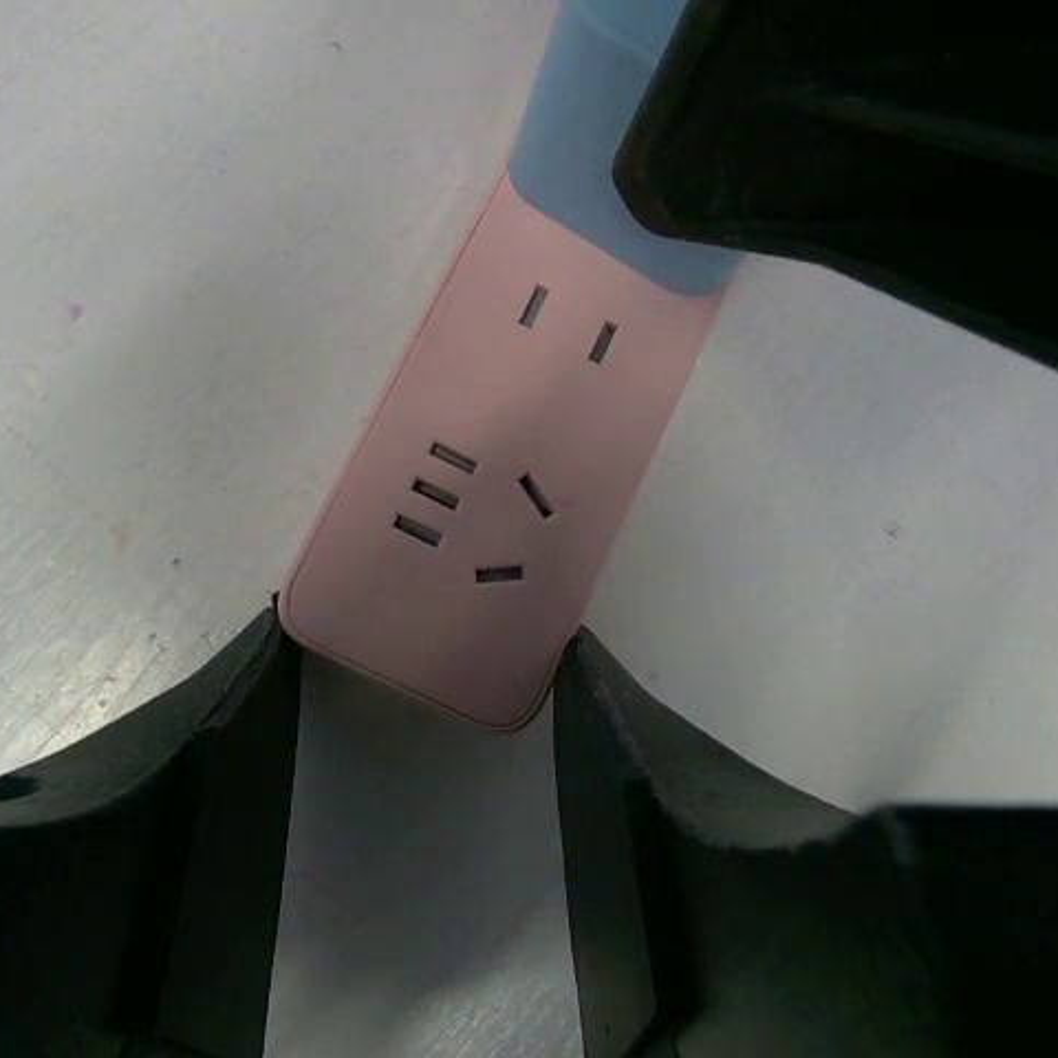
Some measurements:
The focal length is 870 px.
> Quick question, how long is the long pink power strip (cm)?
7.7
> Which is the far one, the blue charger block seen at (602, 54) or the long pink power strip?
long pink power strip
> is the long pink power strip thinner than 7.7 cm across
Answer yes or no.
yes
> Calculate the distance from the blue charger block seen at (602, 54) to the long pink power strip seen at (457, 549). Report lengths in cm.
7.0
